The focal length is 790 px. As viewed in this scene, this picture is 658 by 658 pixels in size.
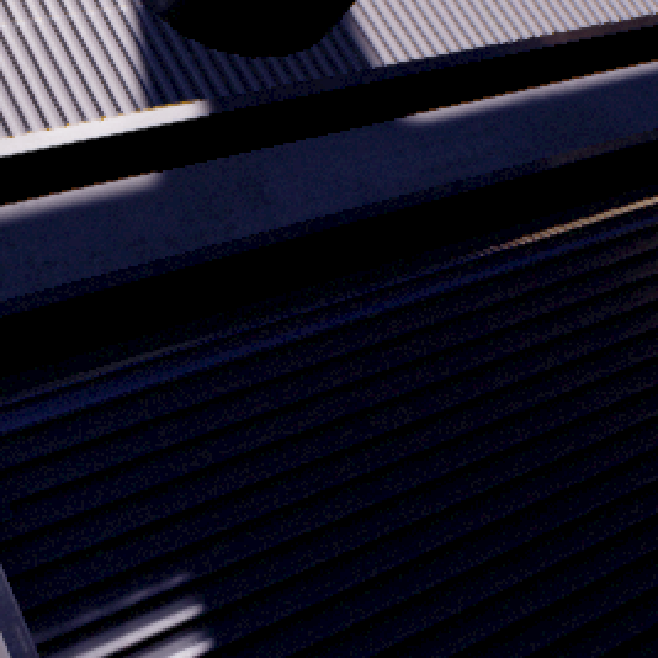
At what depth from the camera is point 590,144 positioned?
4.59 meters

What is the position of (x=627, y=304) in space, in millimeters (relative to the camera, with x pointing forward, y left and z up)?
(4502, -1478, 66)

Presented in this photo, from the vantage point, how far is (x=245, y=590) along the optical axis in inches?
114

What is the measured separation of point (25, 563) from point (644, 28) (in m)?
4.08

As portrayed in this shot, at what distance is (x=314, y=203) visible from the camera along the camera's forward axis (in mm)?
3706

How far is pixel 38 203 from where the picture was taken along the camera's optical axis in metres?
3.18

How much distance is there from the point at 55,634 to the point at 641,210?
13.1ft

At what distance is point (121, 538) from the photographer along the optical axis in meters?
2.83

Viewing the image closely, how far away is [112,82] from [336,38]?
122cm

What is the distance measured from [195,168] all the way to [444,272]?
1.38 meters

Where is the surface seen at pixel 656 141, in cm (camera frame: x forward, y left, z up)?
(471, -161, 87)

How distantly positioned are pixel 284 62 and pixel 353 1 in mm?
432

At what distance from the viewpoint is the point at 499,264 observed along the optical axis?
14.3ft

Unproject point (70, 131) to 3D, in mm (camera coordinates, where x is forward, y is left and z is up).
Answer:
(3090, 993, 725)

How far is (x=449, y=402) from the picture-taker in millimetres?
3750

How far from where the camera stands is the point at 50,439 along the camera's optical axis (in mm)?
2945

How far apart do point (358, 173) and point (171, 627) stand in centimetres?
222

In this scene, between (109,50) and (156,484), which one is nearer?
(156,484)

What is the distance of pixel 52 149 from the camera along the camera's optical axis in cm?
304
